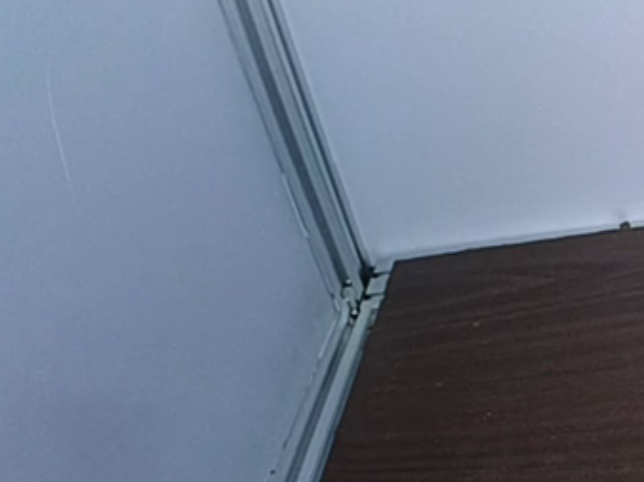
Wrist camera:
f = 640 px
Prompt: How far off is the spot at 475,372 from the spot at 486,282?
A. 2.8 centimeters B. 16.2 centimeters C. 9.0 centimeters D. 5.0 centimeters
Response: C.

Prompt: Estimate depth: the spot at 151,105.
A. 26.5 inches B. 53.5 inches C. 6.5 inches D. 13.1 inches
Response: D.

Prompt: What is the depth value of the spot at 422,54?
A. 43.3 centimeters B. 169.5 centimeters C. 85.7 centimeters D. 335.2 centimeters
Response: A.

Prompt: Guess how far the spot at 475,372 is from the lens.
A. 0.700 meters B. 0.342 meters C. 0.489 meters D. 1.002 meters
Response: B.

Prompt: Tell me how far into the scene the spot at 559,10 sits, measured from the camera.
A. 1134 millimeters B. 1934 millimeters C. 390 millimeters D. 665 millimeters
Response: C.

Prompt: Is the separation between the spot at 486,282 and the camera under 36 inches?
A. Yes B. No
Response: A.

